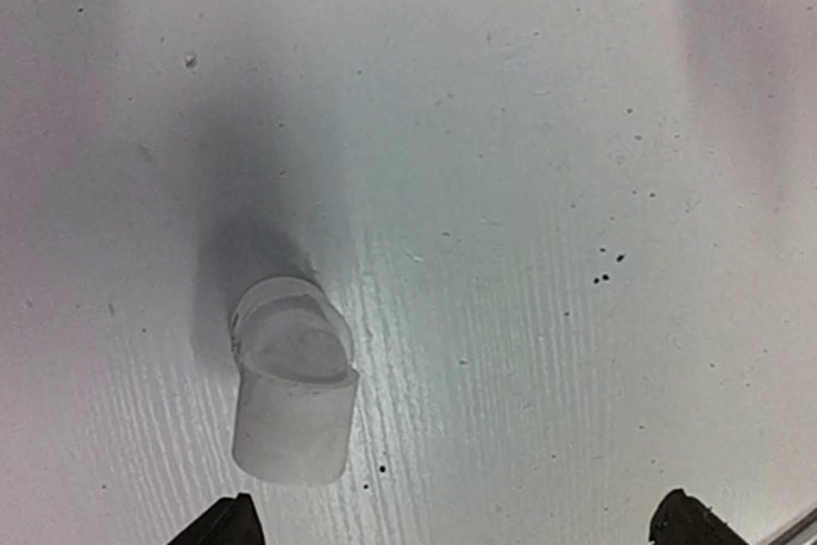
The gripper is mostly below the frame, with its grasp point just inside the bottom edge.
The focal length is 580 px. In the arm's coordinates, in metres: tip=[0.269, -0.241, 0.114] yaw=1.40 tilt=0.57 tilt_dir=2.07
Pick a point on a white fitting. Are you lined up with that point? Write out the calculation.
White fitting: at (293, 341)
Where the gripper would land: (362, 407)
Gap right in the picture ≈ -0.017 m
Gap up in the picture ≈ 0.019 m
Picture right, in the arm's axes = (cos(yaw), sin(yaw)) = (cos(1.40), sin(1.40)) = (0.170, 0.985)
Picture up, in the arm's axes = (-sin(yaw), cos(yaw)) = (-0.985, 0.170)
Move = gap right × picture right + gap up × picture up = -0.017 × (0.170, 0.985) + 0.019 × (-0.985, 0.170) = (-0.022, -0.014) m
Goal = tip + move = (0.269, -0.241) + (-0.022, -0.014) = (0.247, -0.255) m
Length of the move = √((-0.022)² + (-0.014)²) = 0.026 m
Lined up (within 0.02 m)? 0.026 ≥ 0.02, so no
